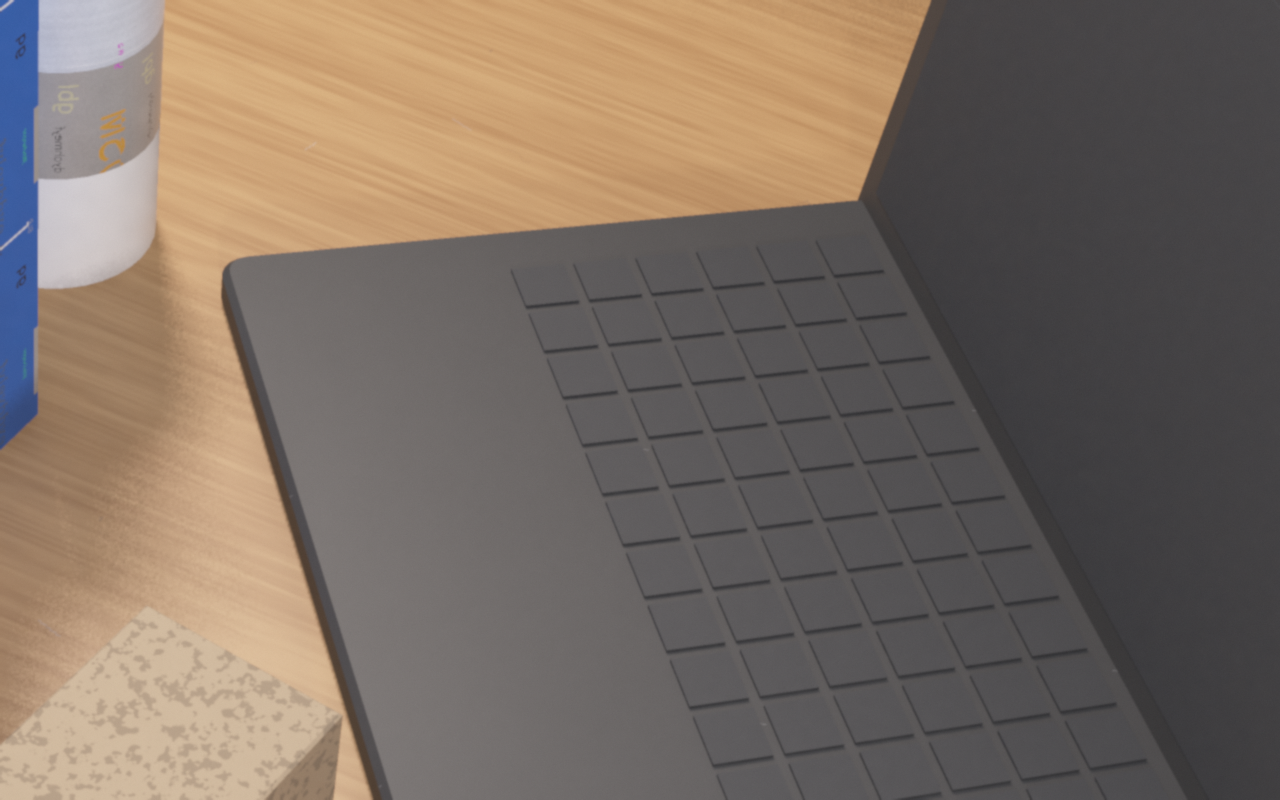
Judging by depth only, is pixel 747,436 nearer to the viewer than pixel 883,94? Yes or no? -> Yes.
Need depth of the laptop seen at 827,453 from the camera. I need it in cm. Reply in plain English. -> It's about 81 centimetres away.
What's the z-distance of pixel 873,306 from the camera? I need it in cm. Reply in plain English. -> Looks like 86 centimetres.
